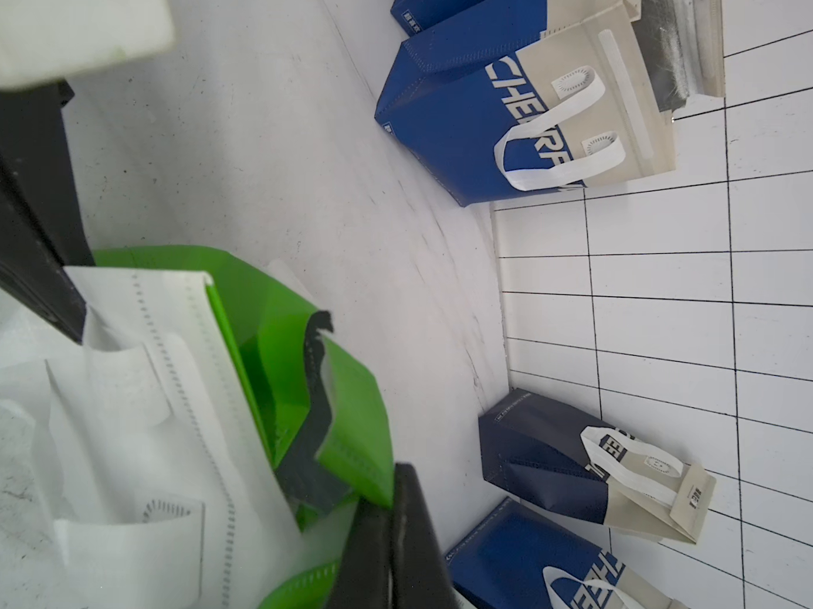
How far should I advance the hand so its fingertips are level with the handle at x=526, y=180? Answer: Approx. 38.3 cm
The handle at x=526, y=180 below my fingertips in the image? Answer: No
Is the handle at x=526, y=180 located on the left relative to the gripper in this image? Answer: No
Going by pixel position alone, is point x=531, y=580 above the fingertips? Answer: No
